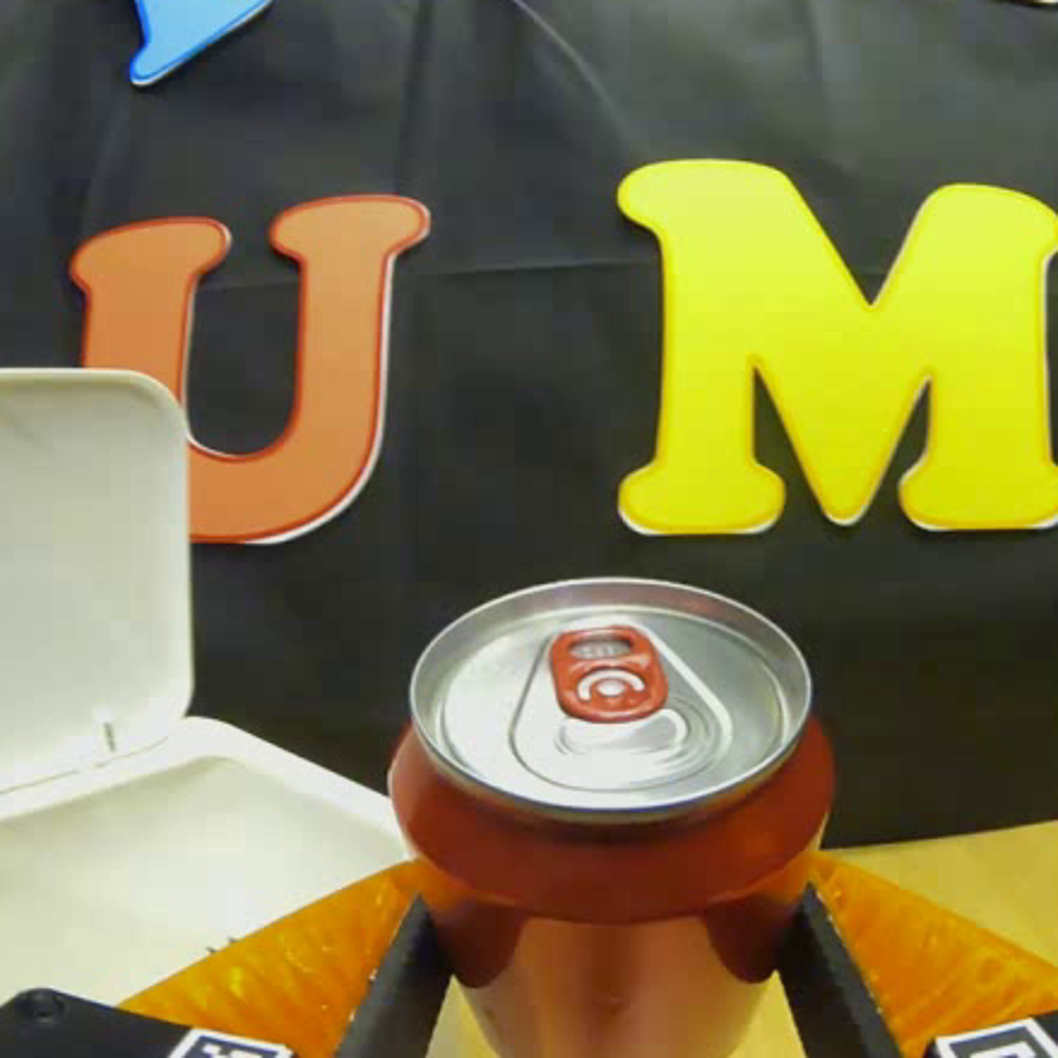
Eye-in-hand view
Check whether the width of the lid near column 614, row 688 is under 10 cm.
yes
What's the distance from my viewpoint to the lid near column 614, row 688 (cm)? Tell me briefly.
Depth: 10.2 cm.
